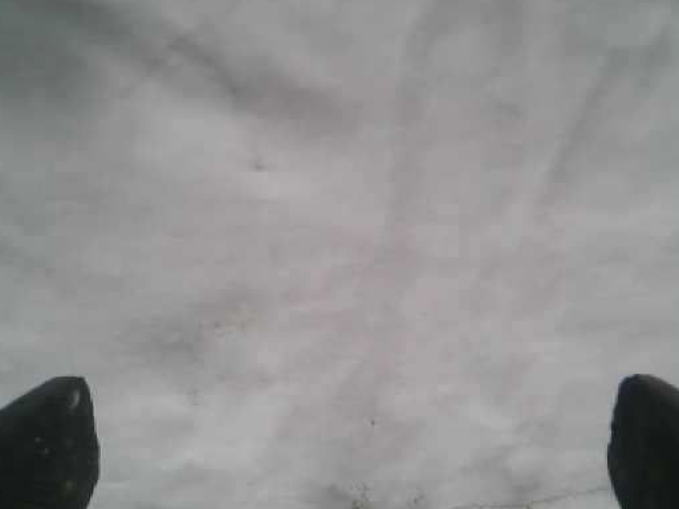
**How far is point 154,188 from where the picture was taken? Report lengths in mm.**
Looks like 149 mm.

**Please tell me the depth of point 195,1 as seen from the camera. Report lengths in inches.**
Maybe 5.4 in.

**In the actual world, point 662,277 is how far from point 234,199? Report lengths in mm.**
Close to 109 mm.

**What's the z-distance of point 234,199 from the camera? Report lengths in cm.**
Depth: 15.0 cm.

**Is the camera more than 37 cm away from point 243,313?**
No

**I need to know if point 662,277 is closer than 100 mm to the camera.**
No

